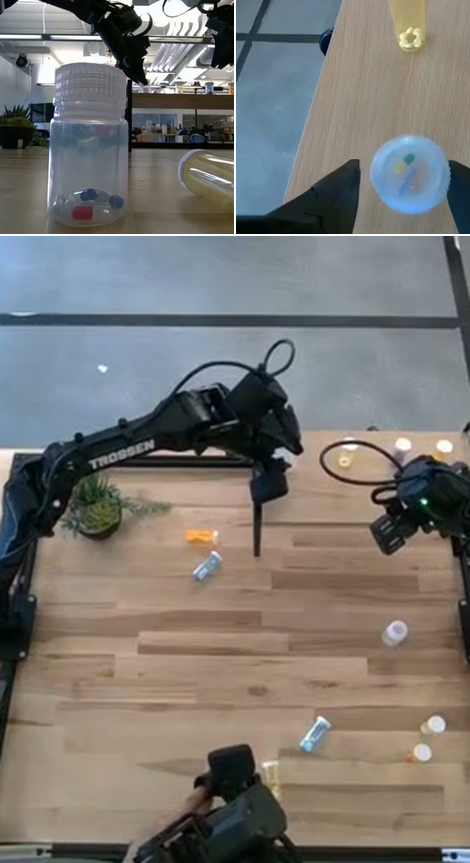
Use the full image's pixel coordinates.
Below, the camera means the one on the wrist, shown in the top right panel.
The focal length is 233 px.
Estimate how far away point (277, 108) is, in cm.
141.9
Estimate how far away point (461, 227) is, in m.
0.089
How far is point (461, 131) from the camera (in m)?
0.147
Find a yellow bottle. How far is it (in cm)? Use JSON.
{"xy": [407, 21], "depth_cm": 15.2}
